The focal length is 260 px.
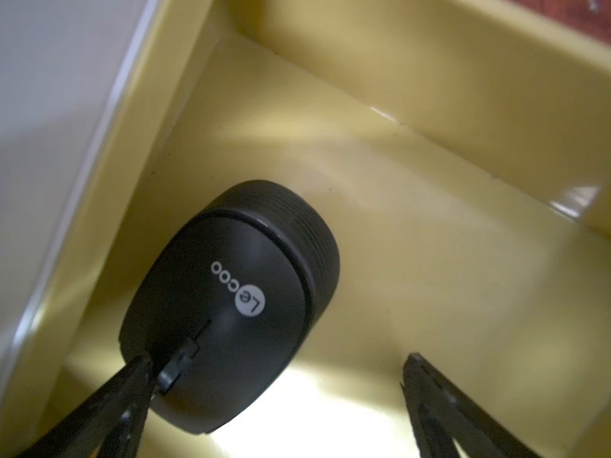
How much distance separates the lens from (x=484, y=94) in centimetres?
7.2

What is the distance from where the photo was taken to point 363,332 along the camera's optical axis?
0.364 ft

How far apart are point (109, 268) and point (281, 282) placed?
9.4 centimetres

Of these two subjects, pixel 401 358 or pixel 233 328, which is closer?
pixel 233 328

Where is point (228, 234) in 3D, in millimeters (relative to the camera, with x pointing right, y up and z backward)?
(-27, -2, -88)

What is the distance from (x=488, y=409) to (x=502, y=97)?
0.344 feet

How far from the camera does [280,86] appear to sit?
0.364 feet

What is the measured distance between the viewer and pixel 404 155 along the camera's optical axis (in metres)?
0.109

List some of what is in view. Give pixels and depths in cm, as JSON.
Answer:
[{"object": "yellow drawer", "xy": [481, 277], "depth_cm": 10.7}, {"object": "black mouse", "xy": [231, 317], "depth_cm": 8.8}]

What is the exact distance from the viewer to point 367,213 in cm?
11.0

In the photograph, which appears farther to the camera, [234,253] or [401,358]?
[401,358]

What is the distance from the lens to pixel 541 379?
0.346 feet

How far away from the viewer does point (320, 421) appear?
11.2cm

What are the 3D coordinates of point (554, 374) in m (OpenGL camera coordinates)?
(0.091, -0.050, -0.105)

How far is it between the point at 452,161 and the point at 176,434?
0.538 ft

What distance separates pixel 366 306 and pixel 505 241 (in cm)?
5.7

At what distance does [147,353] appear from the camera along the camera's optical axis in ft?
0.299
